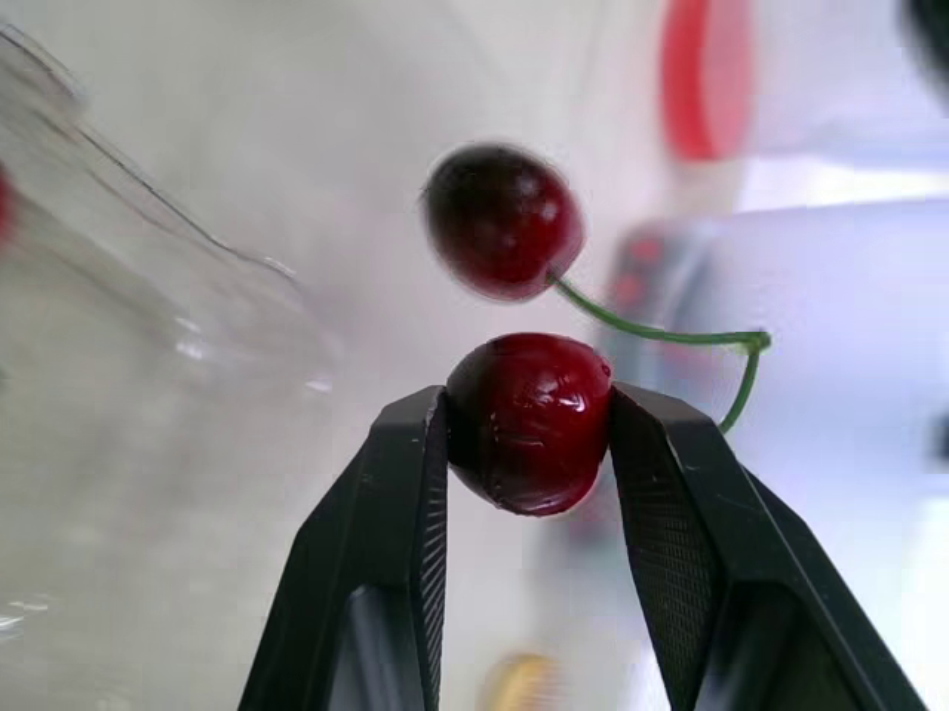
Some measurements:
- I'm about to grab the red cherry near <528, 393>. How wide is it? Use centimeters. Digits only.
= 2.6
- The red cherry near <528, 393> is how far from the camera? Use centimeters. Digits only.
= 9.0
